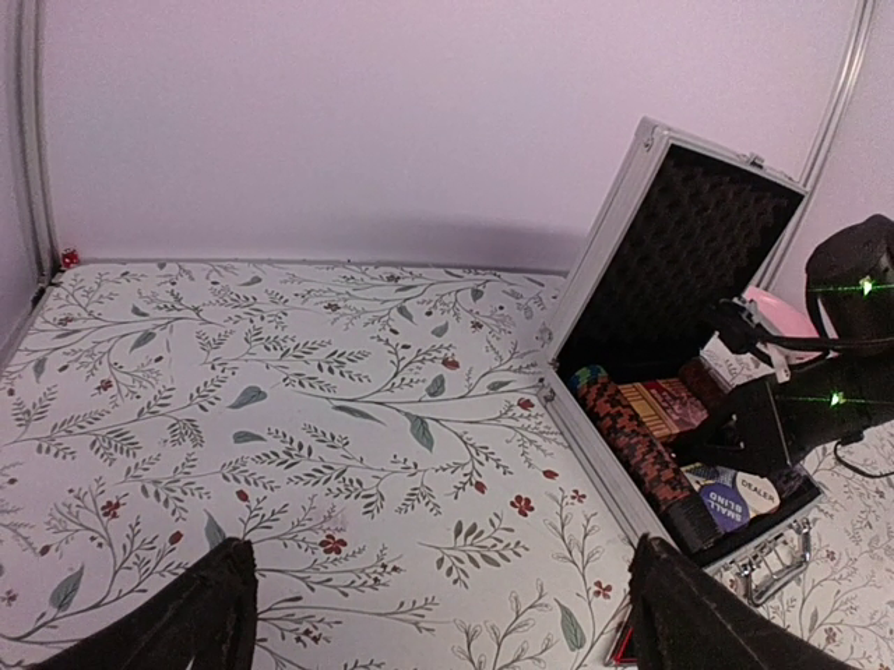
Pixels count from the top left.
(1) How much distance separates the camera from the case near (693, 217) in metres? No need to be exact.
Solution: 0.32
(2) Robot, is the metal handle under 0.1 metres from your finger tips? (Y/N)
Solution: N
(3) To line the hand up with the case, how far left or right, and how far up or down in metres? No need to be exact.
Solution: right 0.19, then up 0.03
